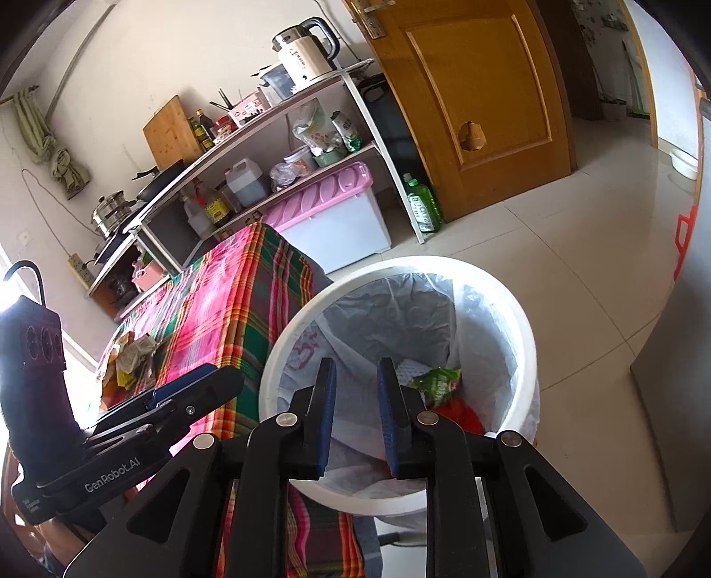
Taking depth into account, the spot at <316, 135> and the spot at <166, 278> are 35.8 in apart.
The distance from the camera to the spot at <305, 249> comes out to 42.4 in.
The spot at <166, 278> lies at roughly 40.9 in from the camera.
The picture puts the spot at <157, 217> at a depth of 38.9 in.
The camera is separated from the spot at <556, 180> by 37.4 in.
